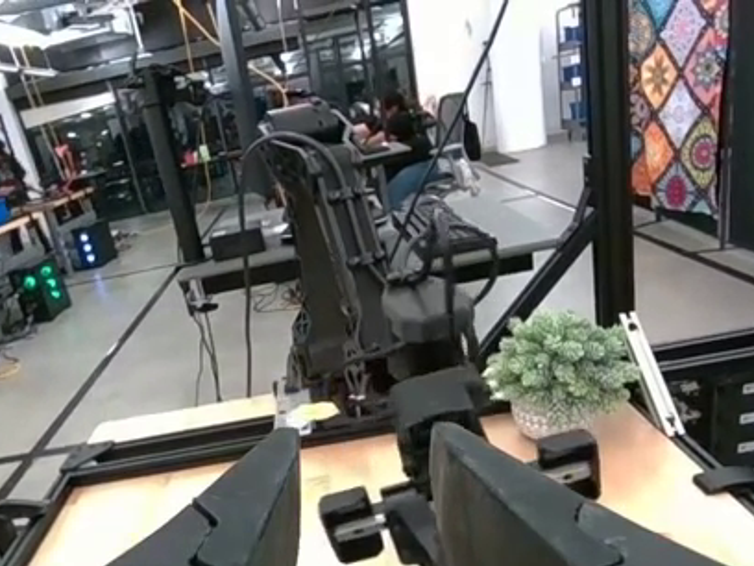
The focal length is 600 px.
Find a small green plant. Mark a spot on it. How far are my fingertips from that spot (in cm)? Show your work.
Where the fingertips would meet: pixel (361, 444), depth: about 11.0 cm
Small green plant: pixel (562, 370), depth: about 62.6 cm
Ahead = object depth - fingertip depth = 62.6 - 11.0 = 51.6 cm
Right of the fingertips: about 25.9 cm
Down from the fingertips: about 1.4 cm
Straight-line distance = sqrt(ahead^2 + right^2 + down^2) = sqrt(51.6^2 + 25.9^2 + 1.4^2) = 57.8 cm
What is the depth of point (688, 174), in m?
3.614
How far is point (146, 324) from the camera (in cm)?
430.0
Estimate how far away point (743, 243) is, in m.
3.360
